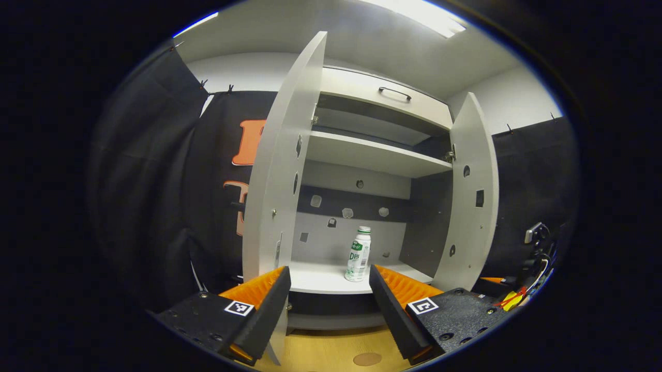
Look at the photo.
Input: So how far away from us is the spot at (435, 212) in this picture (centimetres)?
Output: That's 49.7 cm.
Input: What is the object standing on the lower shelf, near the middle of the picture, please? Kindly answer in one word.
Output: Bottle
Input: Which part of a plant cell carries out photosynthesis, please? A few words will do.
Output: The chloroplast
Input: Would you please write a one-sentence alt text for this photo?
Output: A fisheye view from a gripper with orange and black jaws facing an open white cabinet with its doors swung wide.
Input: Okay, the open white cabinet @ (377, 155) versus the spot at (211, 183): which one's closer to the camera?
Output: The open white cabinet @ (377, 155) is the nearer one.
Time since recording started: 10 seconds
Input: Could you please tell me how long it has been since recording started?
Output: It has been 10 seconds since recording started.
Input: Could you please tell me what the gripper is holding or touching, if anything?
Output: The gripper does not appear to be holding anything; its jaws are open.
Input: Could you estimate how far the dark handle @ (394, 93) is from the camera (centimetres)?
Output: It's roughly 41.6 cm from the lens.
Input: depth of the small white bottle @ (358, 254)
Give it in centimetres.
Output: 42.8 cm or so.
